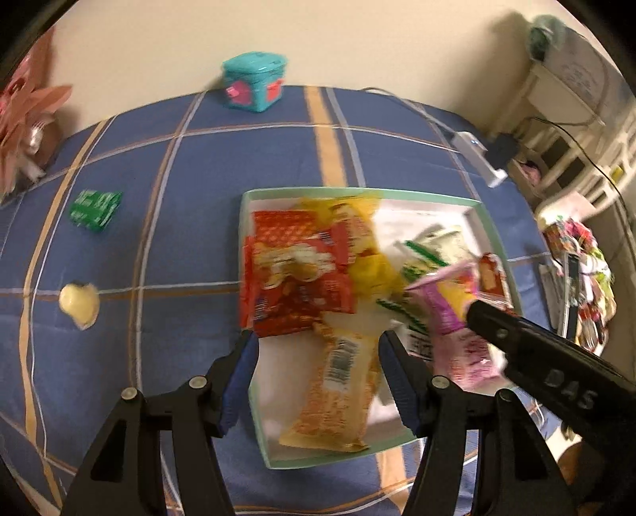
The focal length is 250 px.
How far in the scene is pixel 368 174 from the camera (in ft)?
0.918

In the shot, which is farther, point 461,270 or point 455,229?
point 455,229

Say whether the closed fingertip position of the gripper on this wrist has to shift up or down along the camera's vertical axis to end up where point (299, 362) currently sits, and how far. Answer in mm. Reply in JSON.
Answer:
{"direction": "down", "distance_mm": 38}

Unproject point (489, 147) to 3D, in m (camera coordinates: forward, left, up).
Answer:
(0.302, -0.295, 0.214)

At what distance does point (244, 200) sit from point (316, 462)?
220mm

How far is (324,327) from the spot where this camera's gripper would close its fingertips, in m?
0.051

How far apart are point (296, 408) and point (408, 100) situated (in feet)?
1.887

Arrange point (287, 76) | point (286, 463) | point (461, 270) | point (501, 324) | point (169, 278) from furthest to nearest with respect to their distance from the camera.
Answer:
1. point (287, 76)
2. point (169, 278)
3. point (461, 270)
4. point (286, 463)
5. point (501, 324)

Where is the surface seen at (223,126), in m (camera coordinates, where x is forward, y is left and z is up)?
(0.284, 0.133, 0.207)

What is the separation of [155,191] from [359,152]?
0.262 metres

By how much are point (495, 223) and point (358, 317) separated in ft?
0.921

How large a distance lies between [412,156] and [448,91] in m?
0.294

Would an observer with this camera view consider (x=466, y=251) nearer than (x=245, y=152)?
Yes

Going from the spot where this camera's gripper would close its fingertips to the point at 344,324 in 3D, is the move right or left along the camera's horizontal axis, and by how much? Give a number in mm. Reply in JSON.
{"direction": "right", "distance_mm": 22}

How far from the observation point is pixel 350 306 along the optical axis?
16.1 cm

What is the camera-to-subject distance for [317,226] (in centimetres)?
22.8

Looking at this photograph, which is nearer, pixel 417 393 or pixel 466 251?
pixel 417 393

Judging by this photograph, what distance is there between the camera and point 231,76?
0.250 m

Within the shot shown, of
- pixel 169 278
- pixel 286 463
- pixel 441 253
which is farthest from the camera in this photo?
pixel 441 253

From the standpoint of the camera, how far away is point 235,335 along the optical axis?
18.8 centimetres

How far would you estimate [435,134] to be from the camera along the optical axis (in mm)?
363

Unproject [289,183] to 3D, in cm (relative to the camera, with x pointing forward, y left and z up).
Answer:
(25.6, 3.1, 9.7)

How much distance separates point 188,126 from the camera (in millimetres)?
279

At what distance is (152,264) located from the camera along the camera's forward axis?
0.198 metres

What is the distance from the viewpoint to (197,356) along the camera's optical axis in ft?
0.574

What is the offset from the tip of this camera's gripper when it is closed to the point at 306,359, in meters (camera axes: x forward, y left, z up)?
(0.057, 0.009, -0.035)

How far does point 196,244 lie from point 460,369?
0.811ft
